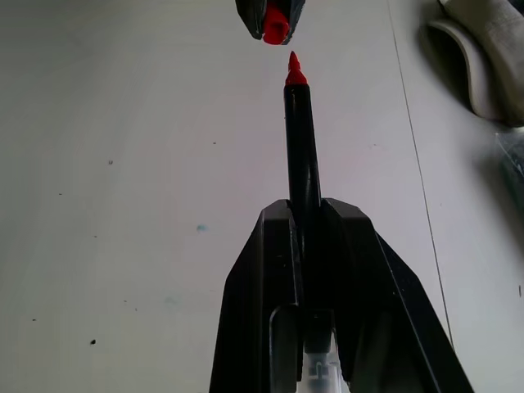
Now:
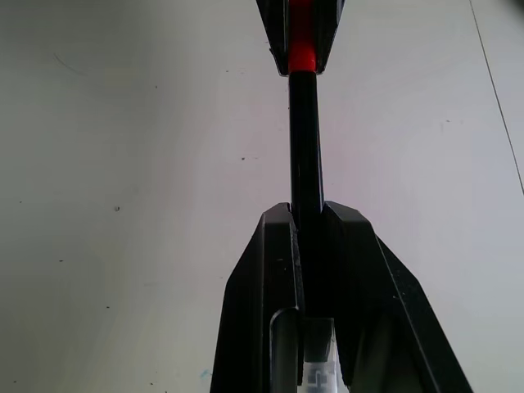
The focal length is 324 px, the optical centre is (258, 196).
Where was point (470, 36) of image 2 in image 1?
[382, 83]
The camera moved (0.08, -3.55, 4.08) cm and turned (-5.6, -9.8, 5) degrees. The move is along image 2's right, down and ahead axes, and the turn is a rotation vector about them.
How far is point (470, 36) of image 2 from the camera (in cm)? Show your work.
In image 1: (382, 83)
Lens distortion: small
With the camera's turn undone = (382, 83) rotated by (5.6, 9.8, -5) degrees = (444, 20)
Shift in x = 444 - 470 = -26 px
Pixels from centre = 444 - 258 = 186 px
Depth = (focal length × move right - pixels from centre × move ahead) / shift = (324 × 0.08 - 186 × 4.08) / (-26) = (25.92 - 758.88) / (-26) = -732.96 / (-26) = 28.2 cm
